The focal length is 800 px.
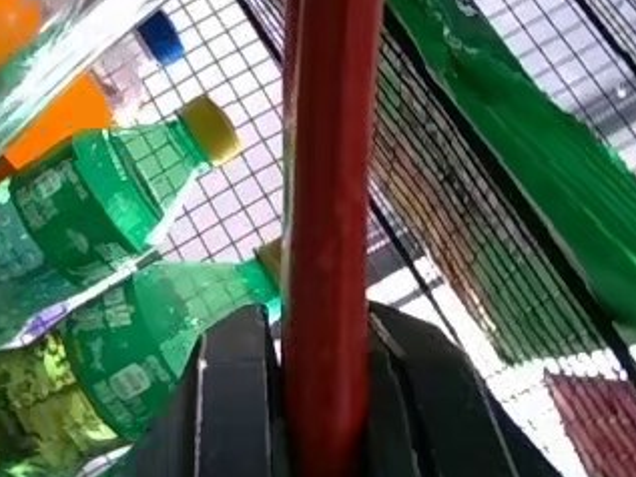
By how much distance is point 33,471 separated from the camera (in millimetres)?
291

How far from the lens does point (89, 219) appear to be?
31.2 cm

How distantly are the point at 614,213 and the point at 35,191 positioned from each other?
0.742 ft

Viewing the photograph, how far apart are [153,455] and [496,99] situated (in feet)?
0.41

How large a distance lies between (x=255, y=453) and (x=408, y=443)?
14 mm

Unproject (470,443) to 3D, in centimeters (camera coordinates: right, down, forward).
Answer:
(1.3, 1.8, 7.0)

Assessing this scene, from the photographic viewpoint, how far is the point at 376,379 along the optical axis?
0.08 metres

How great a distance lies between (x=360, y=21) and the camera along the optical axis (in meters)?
0.07

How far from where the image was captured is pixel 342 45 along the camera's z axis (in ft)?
0.23

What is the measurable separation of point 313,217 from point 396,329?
2.1 cm

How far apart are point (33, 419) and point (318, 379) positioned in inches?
9.74

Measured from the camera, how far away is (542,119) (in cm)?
17.1

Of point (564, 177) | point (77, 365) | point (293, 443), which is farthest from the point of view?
point (77, 365)

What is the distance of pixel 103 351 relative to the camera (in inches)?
11.23

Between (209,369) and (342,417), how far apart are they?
0.050 feet

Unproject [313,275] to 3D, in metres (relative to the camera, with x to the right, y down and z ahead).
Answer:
(0.000, 0.003, 0.069)

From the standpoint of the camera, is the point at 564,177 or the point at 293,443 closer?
the point at 293,443

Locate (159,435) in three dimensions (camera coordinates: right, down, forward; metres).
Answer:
(-0.014, 0.018, 0.071)

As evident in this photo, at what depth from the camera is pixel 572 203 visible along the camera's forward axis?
171mm

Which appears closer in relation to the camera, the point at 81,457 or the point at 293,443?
the point at 293,443

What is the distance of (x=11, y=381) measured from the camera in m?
0.29

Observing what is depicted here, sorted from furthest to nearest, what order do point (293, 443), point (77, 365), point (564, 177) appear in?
point (77, 365) → point (564, 177) → point (293, 443)
